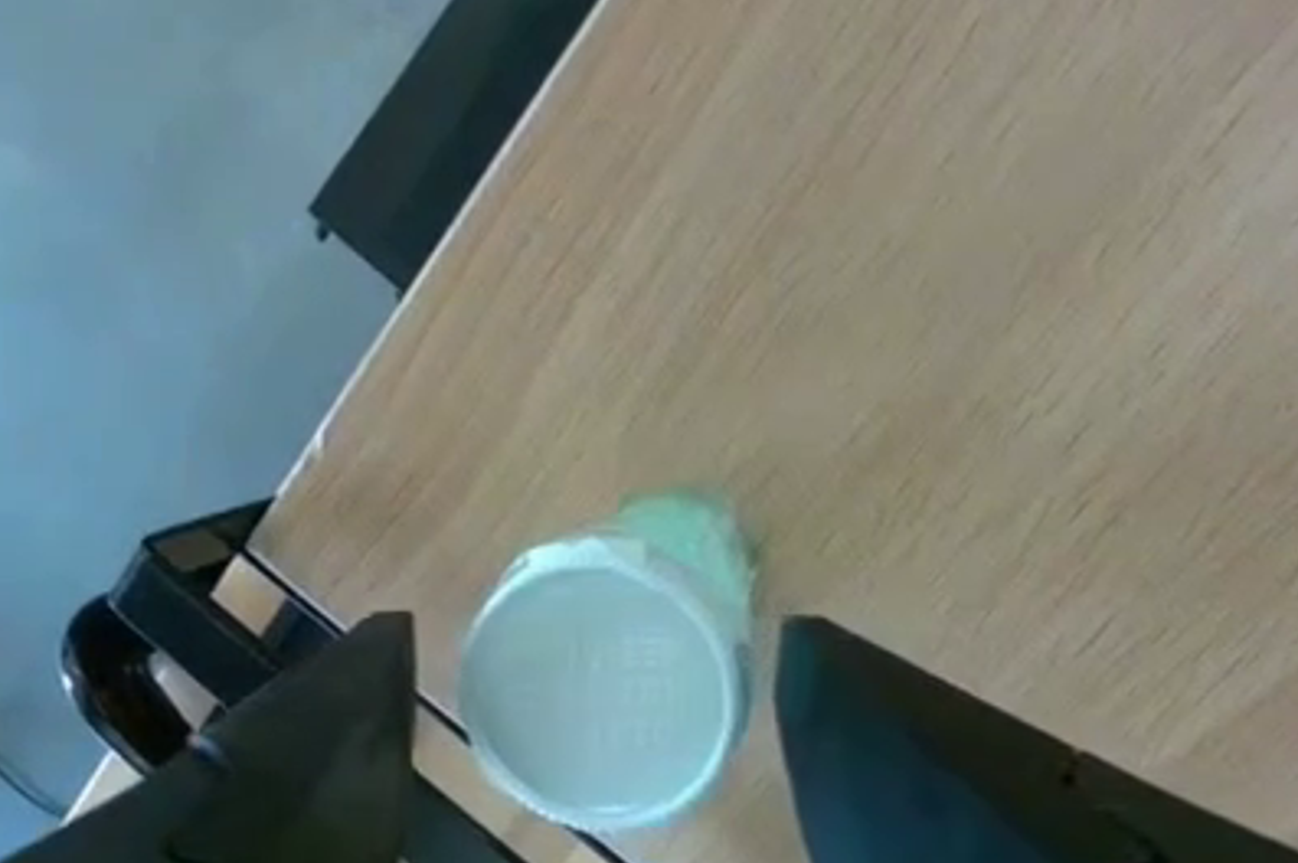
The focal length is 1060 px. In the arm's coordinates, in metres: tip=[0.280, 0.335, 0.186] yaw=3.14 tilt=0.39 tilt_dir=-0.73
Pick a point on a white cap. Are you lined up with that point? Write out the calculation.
White cap: pixel (606, 681)
Spot straight below the gripper: (617, 667)
Error right in the image ≈ 0.002 m
Error up in the image ≈ 0.003 m
Image right, in the arm's axes = (cos(yaw), sin(yaw)) = (cos(3.14), sin(3.14)) = (-1.000, 0.002)
Image up, in the arm's axes = (-sin(yaw), cos(yaw)) = (-0.002, -1.000)
Move = error right · image right + error up · image up = 0.002 · (-1.000, 0.002) + 0.003 · (-0.002, -1.000) = (-0.002, -0.003) m
New position = tip + move = (0.280, 0.335) + (-0.002, -0.003) = (0.278, 0.332) m
Length of the move = √((-0.002)² + (-0.003)²) = 0.004 m
Lined up (within 0.02 m)? 0.004 < 0.02, so yes
